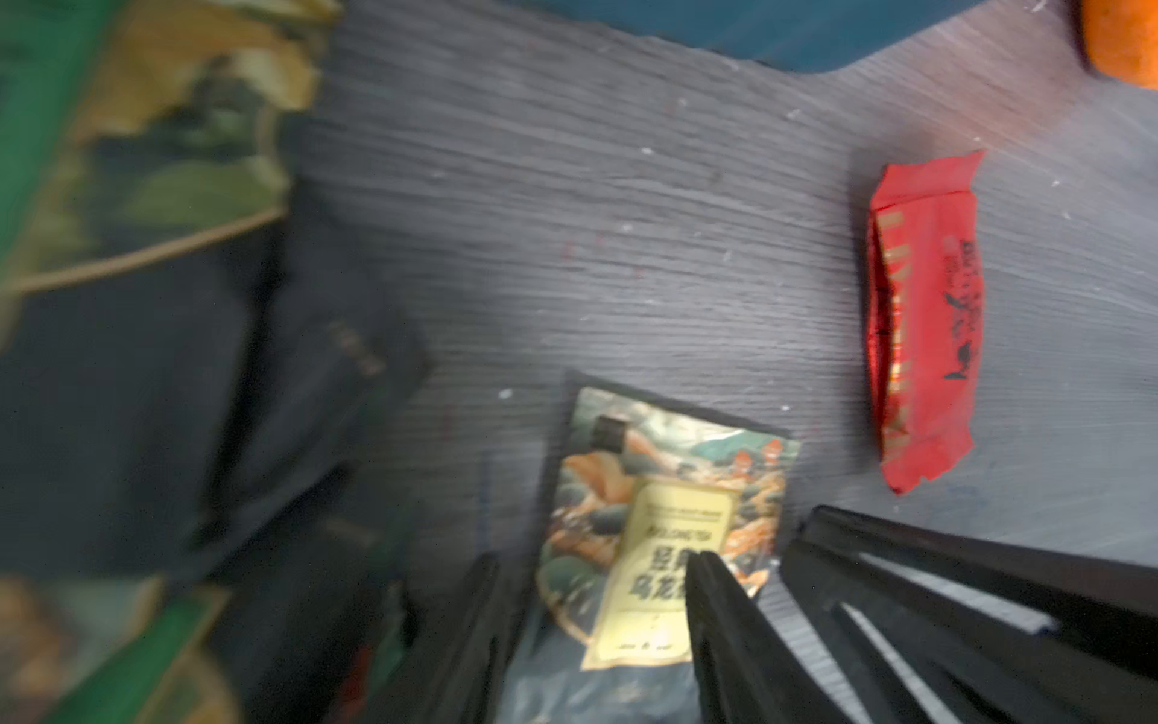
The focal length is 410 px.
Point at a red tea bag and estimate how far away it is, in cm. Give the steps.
Position in the image: (922, 318)
Edge pixels: (925, 163), (925, 479)
Apparent span = 479 − 163 = 316 px
True span ≈ 10.4 cm
Distance from the camera = focal length × true span / apparent span = 410 × 10.4 / 316 = 13.5 cm
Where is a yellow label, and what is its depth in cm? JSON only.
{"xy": [663, 534], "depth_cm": 11.2}
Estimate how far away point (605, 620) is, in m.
0.108
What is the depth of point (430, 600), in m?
0.090
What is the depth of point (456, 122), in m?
0.085
